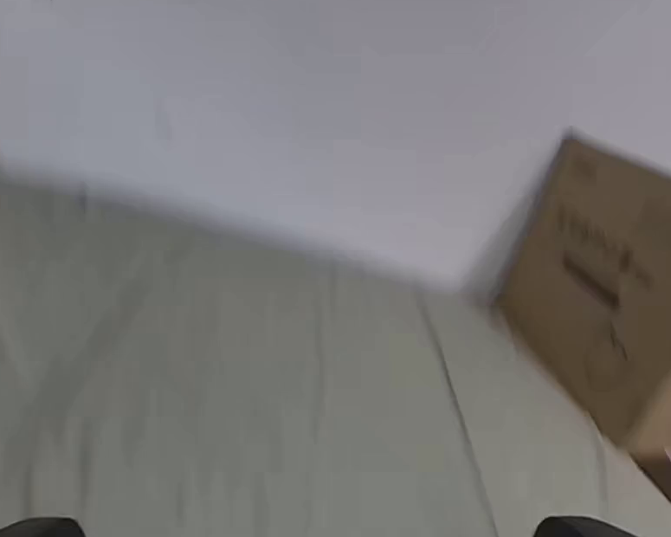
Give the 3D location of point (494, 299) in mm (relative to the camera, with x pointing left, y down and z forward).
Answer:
(-432, 79, 1291)

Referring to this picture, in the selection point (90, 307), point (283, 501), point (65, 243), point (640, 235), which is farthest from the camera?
point (640, 235)

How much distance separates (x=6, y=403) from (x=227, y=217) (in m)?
0.733

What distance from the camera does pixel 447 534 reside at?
479 millimetres

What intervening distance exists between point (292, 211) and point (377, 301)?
282 mm

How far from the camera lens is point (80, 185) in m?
0.983

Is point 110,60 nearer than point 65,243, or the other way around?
point 65,243

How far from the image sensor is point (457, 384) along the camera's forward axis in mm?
836

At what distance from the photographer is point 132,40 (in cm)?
88.9

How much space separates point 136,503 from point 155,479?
3.7 centimetres

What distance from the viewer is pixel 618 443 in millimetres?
790

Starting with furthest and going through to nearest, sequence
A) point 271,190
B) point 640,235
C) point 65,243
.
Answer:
point 271,190 → point 640,235 → point 65,243

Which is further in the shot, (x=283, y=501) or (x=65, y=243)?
(x=65, y=243)

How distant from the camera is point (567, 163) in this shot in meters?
1.151

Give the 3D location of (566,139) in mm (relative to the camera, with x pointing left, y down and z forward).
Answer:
(-606, -346, 1185)

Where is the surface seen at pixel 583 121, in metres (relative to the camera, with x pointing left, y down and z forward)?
(-0.660, -0.397, 1.178)

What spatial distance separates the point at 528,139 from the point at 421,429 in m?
0.835

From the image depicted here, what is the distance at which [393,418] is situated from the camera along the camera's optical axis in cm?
65.9

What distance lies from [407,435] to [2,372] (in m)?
0.511

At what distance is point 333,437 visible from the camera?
573 millimetres

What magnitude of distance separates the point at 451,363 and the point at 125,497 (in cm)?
66.7

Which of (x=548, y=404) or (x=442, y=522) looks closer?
(x=442, y=522)

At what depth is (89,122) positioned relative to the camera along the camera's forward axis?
3.065ft
